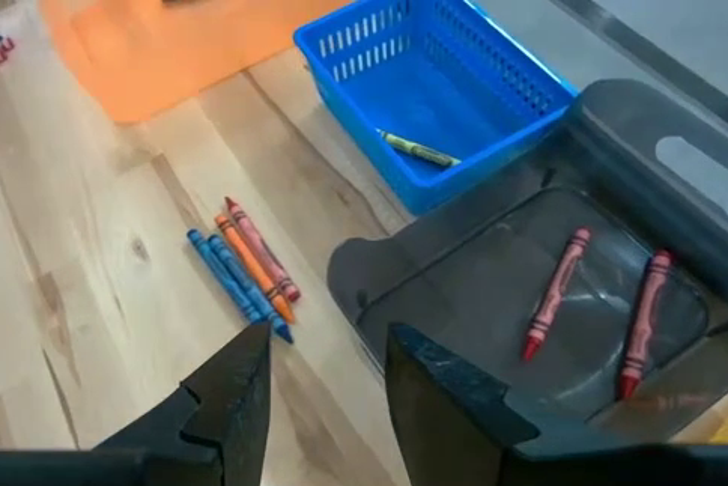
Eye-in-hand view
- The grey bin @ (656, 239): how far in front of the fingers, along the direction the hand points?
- 17.5 centimetres
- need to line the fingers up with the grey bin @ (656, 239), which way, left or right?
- right
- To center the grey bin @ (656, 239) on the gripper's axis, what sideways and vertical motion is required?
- right by 20.1 centimetres, down by 2.9 centimetres
